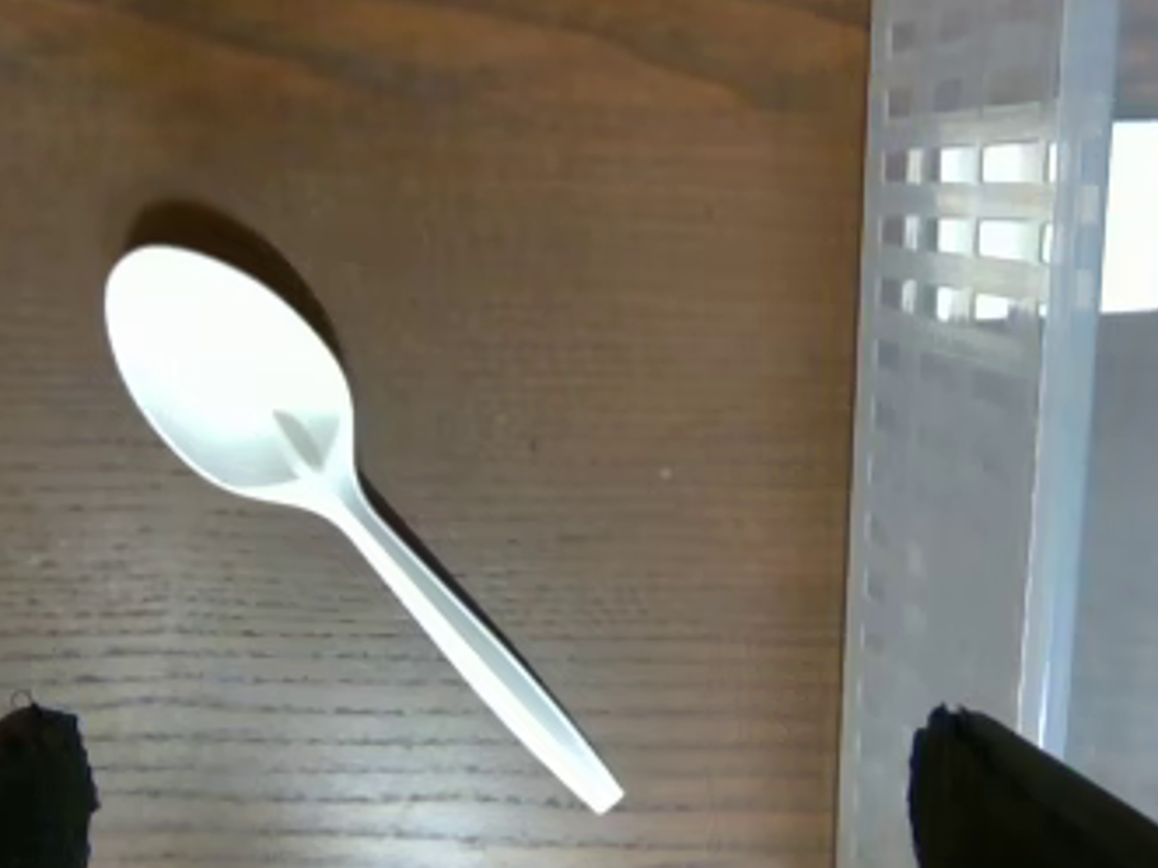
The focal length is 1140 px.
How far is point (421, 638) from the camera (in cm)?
25.7
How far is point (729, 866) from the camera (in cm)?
28.1
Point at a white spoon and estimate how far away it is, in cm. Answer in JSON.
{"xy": [236, 379], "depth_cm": 23.2}
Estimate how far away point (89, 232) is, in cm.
23.1
